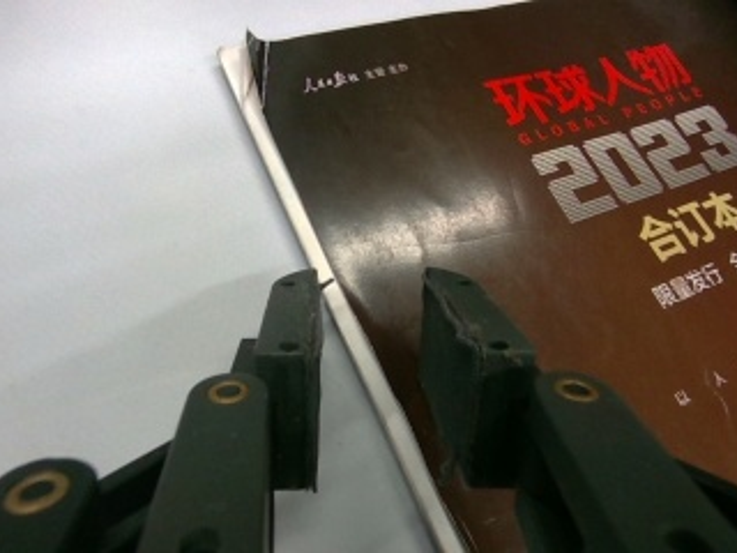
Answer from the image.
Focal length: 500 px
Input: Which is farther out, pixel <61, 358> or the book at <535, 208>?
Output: the book at <535, 208>
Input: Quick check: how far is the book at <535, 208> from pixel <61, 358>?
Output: 11.8cm
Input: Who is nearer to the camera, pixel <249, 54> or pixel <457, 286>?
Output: pixel <457, 286>
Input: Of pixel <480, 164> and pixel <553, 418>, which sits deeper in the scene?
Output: pixel <480, 164>
